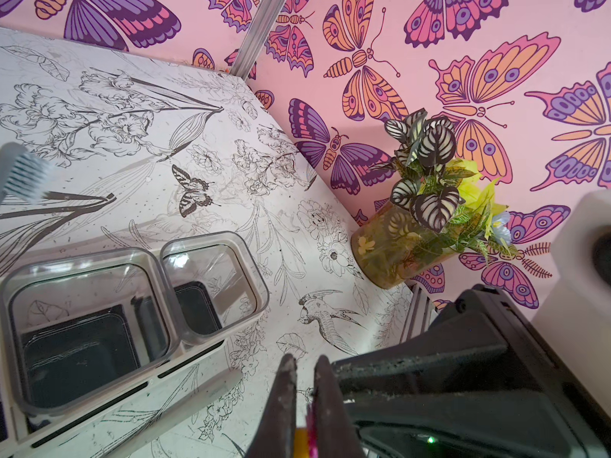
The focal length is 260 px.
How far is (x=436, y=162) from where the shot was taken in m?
0.39

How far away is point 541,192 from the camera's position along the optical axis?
49.6 centimetres

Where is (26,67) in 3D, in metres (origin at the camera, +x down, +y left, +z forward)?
(-0.196, 0.362, 0.330)

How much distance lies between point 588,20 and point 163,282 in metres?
0.69

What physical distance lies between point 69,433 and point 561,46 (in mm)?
774

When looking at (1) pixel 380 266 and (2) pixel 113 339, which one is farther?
(1) pixel 380 266

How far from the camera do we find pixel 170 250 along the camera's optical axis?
0.667 feet

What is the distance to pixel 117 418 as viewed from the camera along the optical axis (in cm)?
21.3

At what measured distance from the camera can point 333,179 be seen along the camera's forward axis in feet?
2.27

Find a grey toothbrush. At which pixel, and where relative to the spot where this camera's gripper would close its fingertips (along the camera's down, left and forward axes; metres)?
[27, 174], offset (-0.070, 0.118, 0.013)

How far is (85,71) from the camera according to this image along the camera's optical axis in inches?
15.19

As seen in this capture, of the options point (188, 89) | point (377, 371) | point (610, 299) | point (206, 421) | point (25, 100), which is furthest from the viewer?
point (188, 89)

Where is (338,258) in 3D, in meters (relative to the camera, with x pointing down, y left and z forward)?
(0.056, -0.066, 0.521)

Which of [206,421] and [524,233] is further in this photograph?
[524,233]

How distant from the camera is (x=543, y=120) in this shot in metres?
0.46

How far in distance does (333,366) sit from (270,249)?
0.32 m

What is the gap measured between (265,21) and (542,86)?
61.1 cm

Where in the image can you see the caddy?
(198, 357)

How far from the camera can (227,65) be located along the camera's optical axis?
0.70 m
